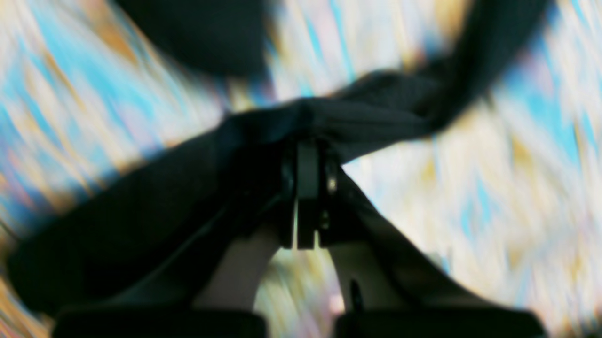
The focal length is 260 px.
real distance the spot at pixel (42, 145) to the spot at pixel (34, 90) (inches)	0.9
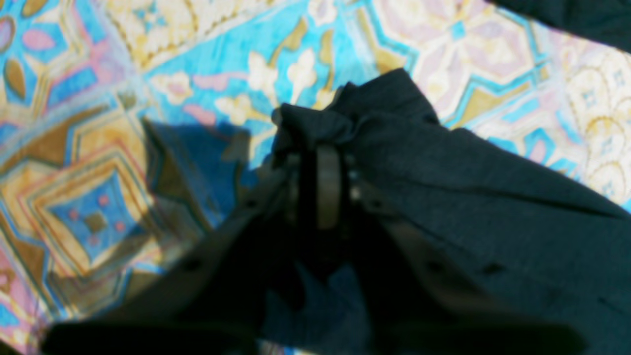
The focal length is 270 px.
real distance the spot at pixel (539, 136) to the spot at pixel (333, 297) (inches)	5.1
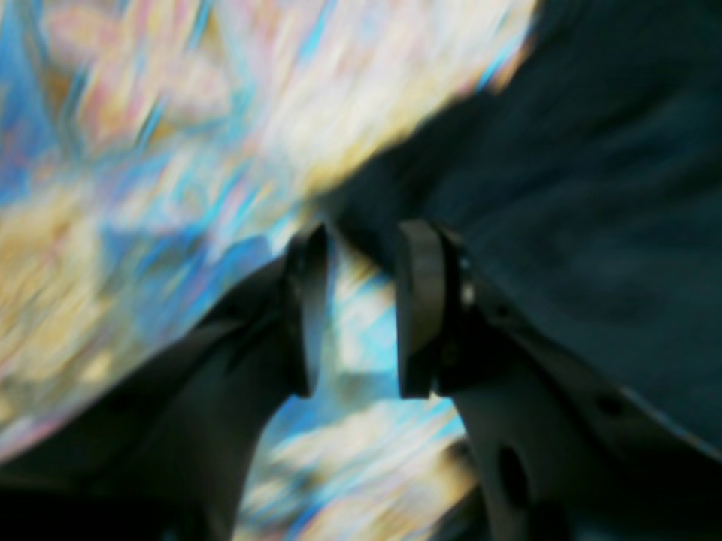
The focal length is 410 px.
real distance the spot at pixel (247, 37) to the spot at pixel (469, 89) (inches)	4.2
